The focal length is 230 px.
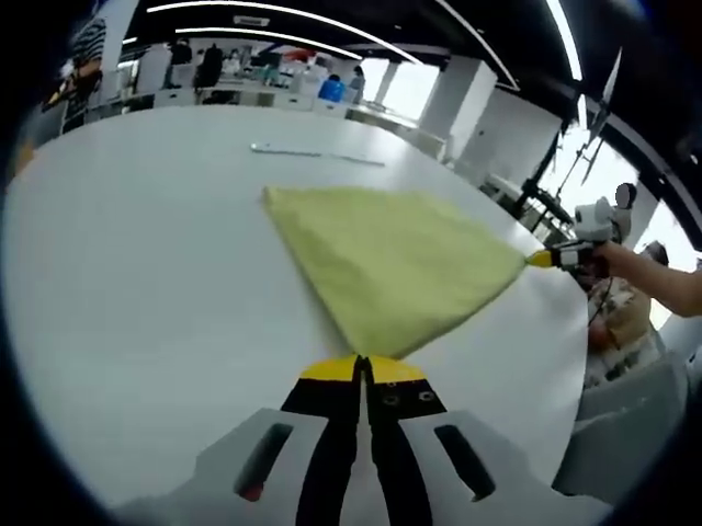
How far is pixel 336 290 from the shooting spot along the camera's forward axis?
0.17 meters

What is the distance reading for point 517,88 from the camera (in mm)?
2773

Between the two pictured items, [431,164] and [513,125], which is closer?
[431,164]

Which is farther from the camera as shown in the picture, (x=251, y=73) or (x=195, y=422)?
(x=251, y=73)

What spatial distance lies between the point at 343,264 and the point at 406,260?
7.1cm

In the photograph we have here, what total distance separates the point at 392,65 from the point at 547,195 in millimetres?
5930

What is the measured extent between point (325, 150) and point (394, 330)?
0.40 m

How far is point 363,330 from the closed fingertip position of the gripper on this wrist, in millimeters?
28

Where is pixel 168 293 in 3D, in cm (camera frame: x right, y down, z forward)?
(-13.3, 2.4, 11.9)

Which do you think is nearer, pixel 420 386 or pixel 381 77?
pixel 420 386

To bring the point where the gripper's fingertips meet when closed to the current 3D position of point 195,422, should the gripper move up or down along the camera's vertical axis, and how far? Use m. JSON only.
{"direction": "down", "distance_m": 0.034}

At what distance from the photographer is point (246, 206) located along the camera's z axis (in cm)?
21.7

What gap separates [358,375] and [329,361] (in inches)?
0.61

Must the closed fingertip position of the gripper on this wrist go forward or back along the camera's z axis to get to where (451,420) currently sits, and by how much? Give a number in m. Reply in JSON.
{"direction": "back", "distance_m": 0.067}

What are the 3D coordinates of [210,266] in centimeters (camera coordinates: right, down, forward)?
(-11.4, 0.7, 14.9)

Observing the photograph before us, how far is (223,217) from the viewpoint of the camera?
0.19 metres

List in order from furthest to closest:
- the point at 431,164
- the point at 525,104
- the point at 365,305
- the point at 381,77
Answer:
the point at 381,77 → the point at 525,104 → the point at 431,164 → the point at 365,305

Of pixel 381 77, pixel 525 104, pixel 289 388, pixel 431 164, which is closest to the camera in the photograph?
pixel 289 388

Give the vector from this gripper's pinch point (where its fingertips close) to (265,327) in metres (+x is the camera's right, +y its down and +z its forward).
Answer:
(-0.058, -0.007, 0.010)

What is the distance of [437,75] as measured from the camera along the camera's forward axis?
3687 mm

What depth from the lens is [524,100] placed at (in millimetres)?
2812

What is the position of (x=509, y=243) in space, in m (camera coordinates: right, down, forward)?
(0.311, -0.030, 0.415)

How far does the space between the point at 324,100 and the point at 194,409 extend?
2.51m

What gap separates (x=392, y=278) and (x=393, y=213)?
13.0cm

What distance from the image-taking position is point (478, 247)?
0.33 meters

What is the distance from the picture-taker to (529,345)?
0.21 meters

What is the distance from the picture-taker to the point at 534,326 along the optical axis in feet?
0.79
